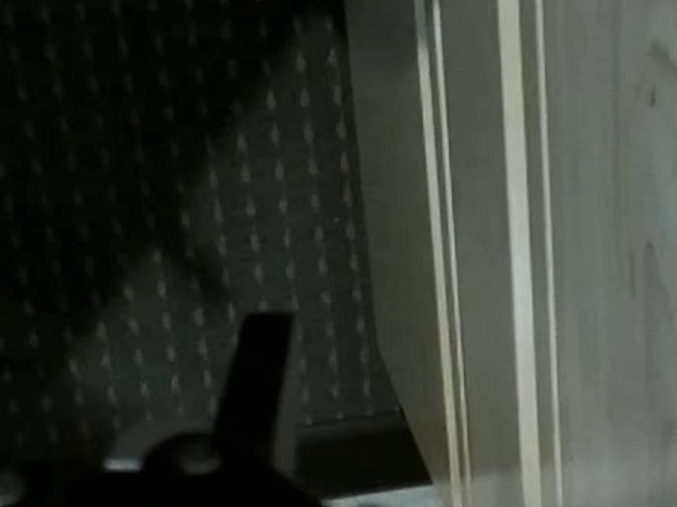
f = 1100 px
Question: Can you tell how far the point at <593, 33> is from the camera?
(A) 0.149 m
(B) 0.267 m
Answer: (B)

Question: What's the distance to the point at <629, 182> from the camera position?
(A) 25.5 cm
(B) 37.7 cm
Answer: (A)

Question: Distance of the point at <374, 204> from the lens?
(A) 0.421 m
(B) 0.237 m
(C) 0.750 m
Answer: (C)

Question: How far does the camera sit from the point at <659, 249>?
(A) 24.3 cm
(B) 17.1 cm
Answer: (A)

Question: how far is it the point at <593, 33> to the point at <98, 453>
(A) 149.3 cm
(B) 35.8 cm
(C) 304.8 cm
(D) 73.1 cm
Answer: (D)

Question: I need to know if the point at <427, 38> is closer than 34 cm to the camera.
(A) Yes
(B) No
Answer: (B)

